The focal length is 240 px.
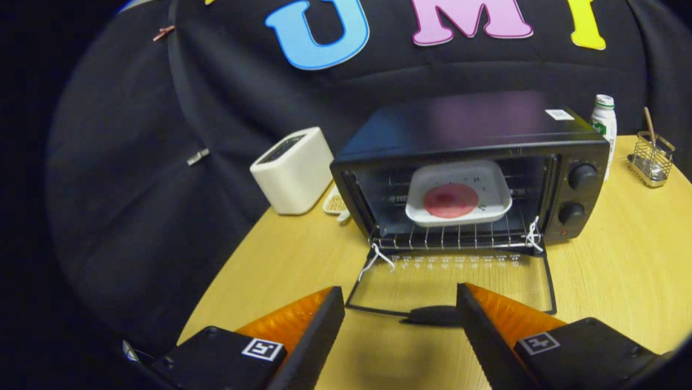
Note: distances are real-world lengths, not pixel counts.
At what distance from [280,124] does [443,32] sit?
1.980ft

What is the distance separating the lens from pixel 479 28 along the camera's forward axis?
420mm

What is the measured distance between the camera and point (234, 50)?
0.630 metres

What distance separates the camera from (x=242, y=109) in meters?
0.755

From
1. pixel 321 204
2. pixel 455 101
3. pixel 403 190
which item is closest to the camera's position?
pixel 455 101

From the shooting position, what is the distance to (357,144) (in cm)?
31.1

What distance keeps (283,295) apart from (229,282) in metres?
0.182

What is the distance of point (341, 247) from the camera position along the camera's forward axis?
435mm

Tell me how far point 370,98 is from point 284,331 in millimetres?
704

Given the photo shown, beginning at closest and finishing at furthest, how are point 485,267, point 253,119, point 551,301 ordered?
point 551,301 → point 485,267 → point 253,119

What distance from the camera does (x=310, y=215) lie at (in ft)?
1.833

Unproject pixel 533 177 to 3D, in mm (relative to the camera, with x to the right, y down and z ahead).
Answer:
(248, -27, 253)

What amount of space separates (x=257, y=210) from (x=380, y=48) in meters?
0.848

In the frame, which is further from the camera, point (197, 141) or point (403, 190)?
point (197, 141)

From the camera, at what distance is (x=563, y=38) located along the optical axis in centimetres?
32.1

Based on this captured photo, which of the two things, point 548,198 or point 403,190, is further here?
point 403,190

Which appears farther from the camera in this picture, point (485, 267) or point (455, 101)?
point (455, 101)

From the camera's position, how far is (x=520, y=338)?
62 millimetres

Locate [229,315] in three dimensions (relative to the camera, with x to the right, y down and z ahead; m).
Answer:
(-0.256, 0.275, 0.397)

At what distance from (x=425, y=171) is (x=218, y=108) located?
819mm

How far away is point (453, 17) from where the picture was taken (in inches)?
16.65

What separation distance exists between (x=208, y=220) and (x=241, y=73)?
0.644m

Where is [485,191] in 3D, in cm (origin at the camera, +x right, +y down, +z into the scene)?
(19.3, -0.5, 29.9)
